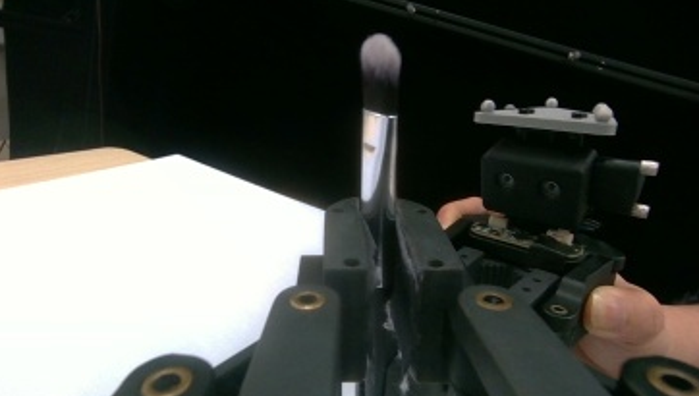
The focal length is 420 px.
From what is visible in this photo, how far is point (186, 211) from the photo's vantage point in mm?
423

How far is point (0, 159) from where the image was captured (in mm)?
1622

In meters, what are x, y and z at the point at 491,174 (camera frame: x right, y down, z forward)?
(0.064, -0.010, 0.192)

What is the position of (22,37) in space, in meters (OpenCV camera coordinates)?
(-0.851, -0.417, 1.065)

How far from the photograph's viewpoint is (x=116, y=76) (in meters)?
1.319

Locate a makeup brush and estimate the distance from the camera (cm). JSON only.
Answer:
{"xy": [377, 130], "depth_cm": 8.9}

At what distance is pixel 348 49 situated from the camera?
113.4 centimetres

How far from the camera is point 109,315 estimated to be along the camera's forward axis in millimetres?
255

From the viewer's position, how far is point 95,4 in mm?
1179

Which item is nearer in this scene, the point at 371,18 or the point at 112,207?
the point at 112,207

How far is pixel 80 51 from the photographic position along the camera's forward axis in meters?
1.203

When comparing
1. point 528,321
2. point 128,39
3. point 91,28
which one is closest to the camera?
point 528,321

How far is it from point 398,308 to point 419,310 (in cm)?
1.1

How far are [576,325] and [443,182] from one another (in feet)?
3.246

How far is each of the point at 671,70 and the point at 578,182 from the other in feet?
3.318

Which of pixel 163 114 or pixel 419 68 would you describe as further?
pixel 163 114

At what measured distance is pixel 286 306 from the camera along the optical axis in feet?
0.225

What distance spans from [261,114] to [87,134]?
584mm
